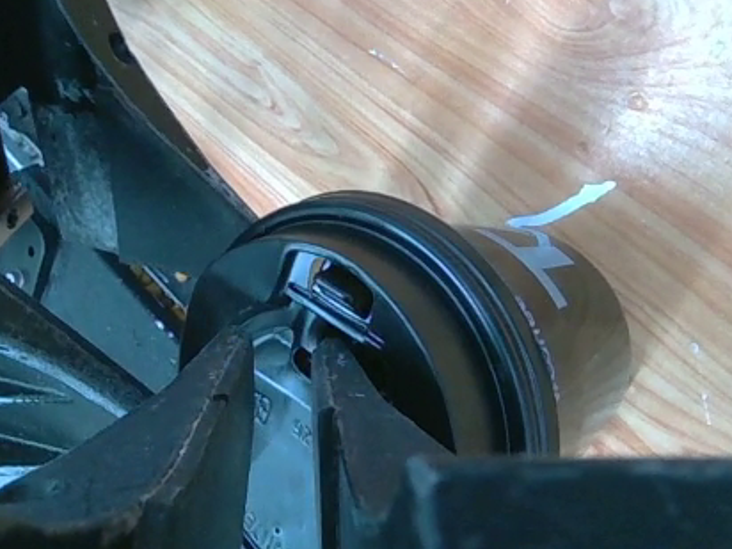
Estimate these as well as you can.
Q1. Is the spot at pixel (x=532, y=308) nearer to the camera than the spot at pixel (x=247, y=84), or the other way round? Reply in plain English.
A1. Closer: the spot at pixel (x=532, y=308)

Q2. Estimate depth: the spot at pixel (x=429, y=162). Reply in plain English.
A2. 24.7 centimetres, roughly.

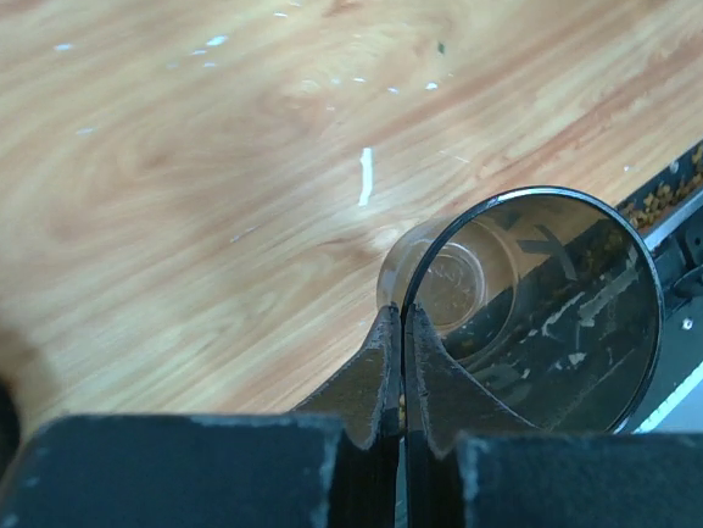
Q3. Is the spot at pixel (x=612, y=167) nearer to the camera than the spot at pixel (x=213, y=135), or the other way round? Reply in plain English.
A3. Closer: the spot at pixel (x=213, y=135)

Q4. Estimate depth: the spot at pixel (x=618, y=368). Reply in plain English.
A4. 16.6 centimetres, roughly.

